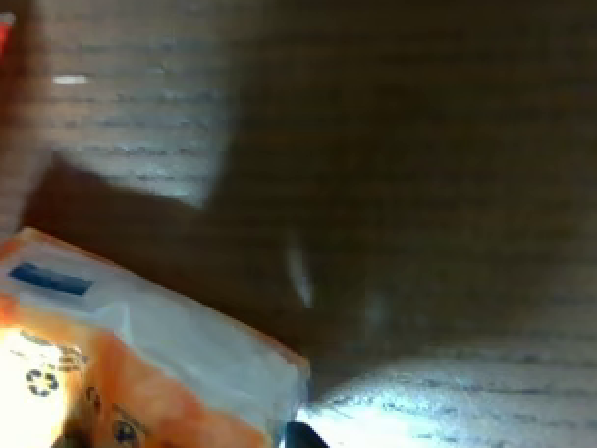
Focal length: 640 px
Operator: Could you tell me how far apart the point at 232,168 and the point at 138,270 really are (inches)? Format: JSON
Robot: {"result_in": 0.9}
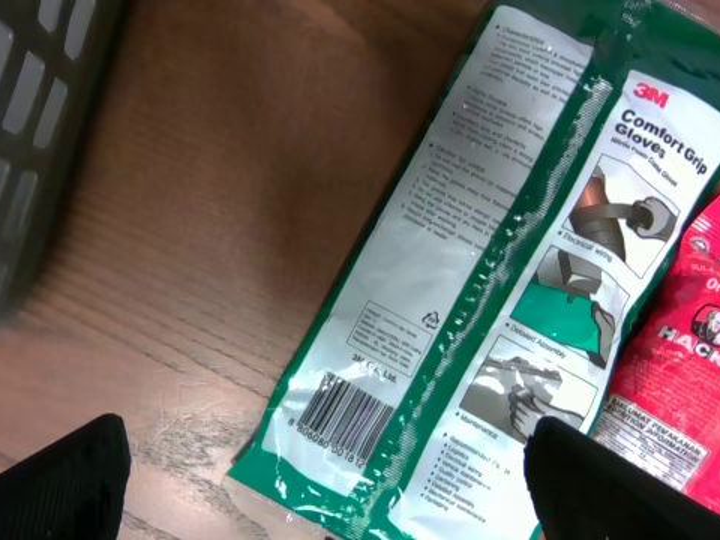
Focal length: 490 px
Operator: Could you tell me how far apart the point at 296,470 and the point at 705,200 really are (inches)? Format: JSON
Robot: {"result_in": 9.2}
